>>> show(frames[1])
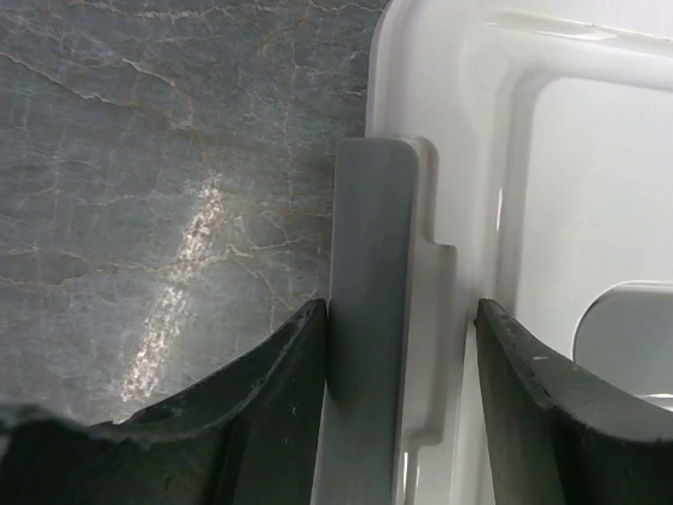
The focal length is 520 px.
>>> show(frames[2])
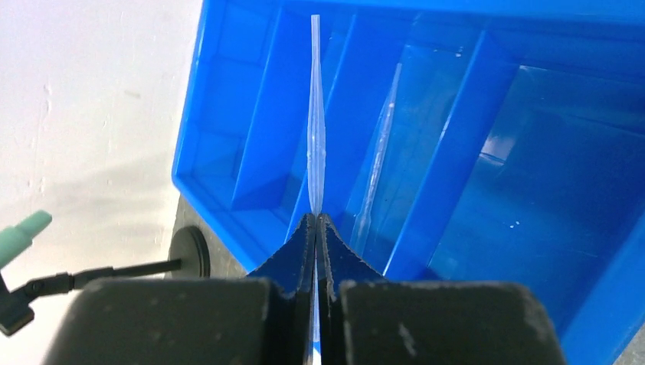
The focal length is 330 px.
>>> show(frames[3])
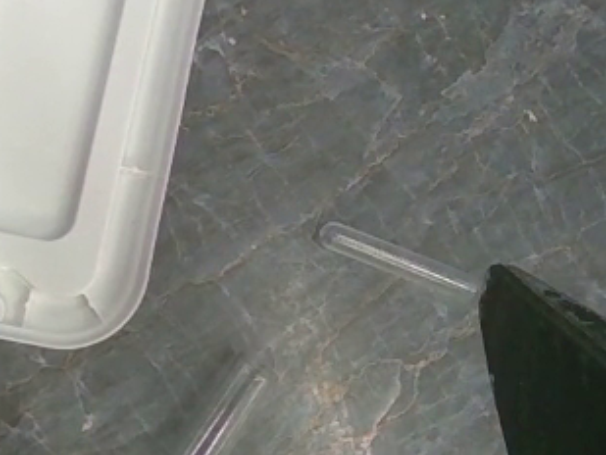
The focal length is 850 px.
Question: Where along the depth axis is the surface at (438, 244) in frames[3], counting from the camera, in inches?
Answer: 15.9

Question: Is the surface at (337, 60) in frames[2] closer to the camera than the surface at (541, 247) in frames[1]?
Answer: No.

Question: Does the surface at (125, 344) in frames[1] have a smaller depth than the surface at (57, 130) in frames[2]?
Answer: Yes.

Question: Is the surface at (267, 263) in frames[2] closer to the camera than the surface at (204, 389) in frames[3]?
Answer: Yes.

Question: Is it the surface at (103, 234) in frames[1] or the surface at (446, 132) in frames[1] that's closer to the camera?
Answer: surface at (446, 132) in frames[1]

